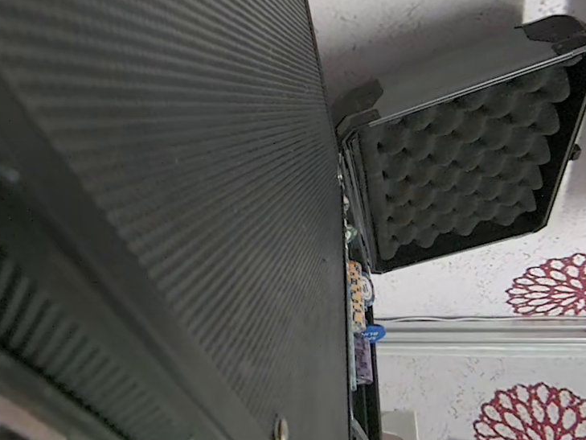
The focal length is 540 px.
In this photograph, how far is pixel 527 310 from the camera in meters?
0.956

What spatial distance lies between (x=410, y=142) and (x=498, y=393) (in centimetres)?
60.2

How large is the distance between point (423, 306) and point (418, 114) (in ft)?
1.793

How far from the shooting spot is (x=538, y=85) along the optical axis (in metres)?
0.504

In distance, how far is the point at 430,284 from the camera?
91.3 cm

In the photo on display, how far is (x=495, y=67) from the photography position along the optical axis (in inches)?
18.34

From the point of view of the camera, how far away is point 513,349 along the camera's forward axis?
39.45 inches

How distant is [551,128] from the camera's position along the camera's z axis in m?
0.564

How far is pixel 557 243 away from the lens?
2.675 ft

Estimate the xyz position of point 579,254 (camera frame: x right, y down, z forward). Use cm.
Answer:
(38.2, 3.9, 83.2)

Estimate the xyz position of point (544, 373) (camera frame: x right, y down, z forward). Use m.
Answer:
(0.387, 0.224, 0.975)

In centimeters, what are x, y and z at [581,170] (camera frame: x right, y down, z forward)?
(32.6, -5.8, 69.6)

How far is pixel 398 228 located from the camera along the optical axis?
0.639 meters

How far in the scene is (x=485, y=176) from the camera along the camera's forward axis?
60.3cm
